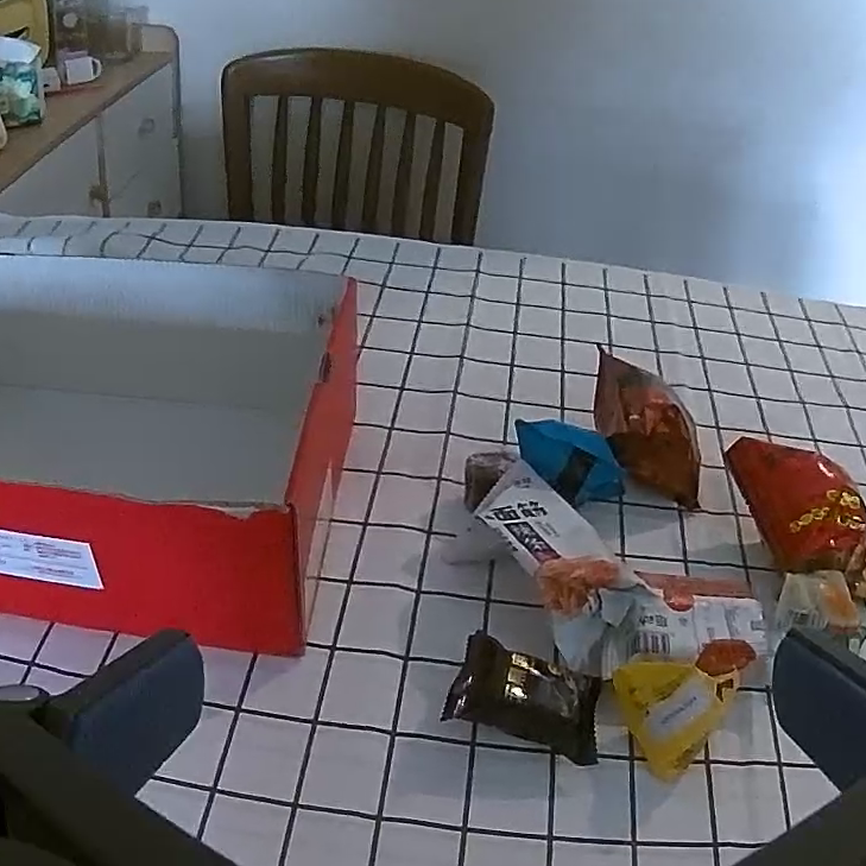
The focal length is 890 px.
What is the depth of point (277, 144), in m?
1.324
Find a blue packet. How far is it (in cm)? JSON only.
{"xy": [571, 459], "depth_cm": 49.1}
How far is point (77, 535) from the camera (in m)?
0.367
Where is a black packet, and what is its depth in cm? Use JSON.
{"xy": [524, 696], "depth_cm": 37.9}
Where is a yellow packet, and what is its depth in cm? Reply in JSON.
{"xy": [672, 708], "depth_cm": 37.5}
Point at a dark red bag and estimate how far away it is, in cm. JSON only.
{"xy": [649, 429], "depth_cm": 50.7}
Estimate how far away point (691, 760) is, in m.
0.376
